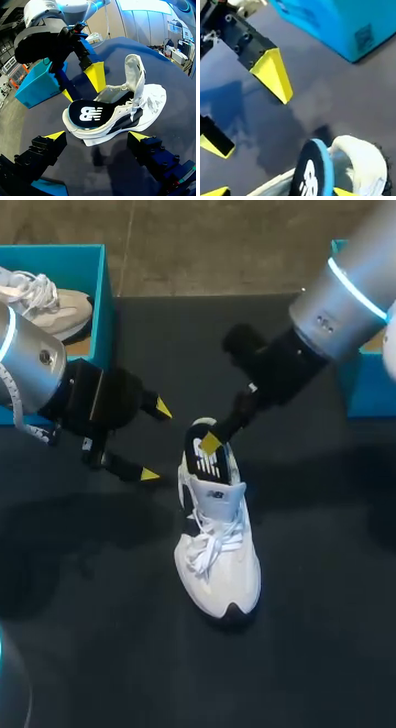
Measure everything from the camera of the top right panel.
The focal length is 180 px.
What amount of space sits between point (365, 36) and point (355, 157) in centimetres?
23.5

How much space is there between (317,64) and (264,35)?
26.1 centimetres

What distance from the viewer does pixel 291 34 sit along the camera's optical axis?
46.2cm

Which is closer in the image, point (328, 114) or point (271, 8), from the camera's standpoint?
point (328, 114)

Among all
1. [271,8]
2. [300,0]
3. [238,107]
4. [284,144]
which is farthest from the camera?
[271,8]

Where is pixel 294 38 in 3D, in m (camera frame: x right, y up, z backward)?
(-0.005, 0.154, -0.441)

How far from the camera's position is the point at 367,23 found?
265 millimetres

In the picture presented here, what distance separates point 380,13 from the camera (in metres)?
0.261

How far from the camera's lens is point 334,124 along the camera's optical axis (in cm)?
26.6

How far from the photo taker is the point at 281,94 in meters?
0.124

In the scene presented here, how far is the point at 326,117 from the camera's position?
0.279 metres

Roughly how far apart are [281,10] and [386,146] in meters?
0.446

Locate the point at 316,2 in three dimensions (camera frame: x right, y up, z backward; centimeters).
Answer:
(3.3, 15.6, -25.7)

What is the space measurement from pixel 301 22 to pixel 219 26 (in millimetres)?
331

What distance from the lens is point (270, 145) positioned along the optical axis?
29.5cm

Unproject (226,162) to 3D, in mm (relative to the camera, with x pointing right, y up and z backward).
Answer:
(-144, -128, -317)

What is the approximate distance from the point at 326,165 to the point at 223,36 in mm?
115

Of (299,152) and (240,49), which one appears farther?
(299,152)

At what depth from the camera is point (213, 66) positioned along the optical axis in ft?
1.954

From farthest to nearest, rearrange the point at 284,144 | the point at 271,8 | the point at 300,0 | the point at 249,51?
the point at 271,8 → the point at 300,0 → the point at 284,144 → the point at 249,51

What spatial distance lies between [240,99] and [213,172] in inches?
7.10

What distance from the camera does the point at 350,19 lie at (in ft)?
0.812
